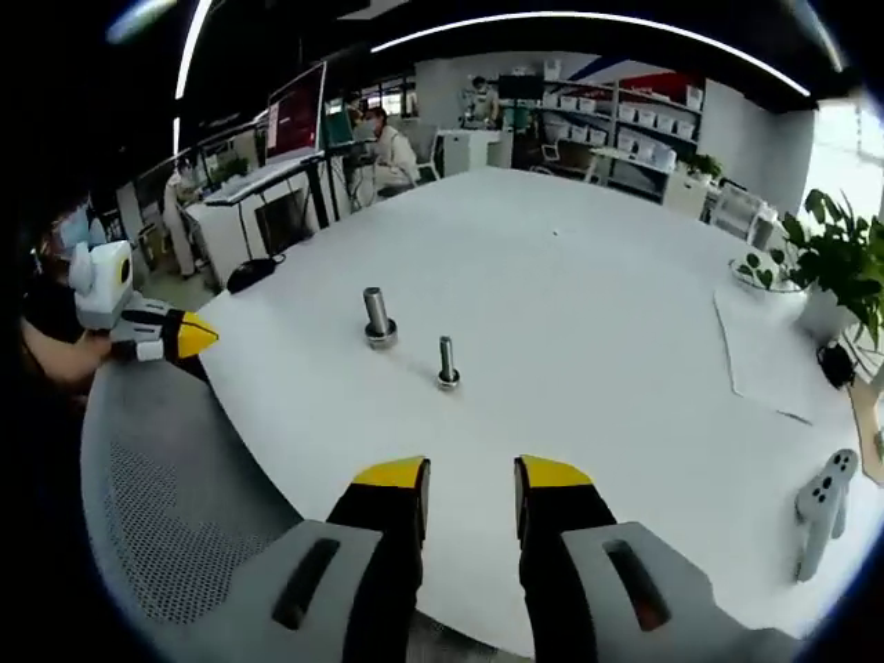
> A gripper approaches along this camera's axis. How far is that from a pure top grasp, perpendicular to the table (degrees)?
About 48 degrees.
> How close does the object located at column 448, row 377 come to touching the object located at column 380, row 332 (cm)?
About 8 cm.
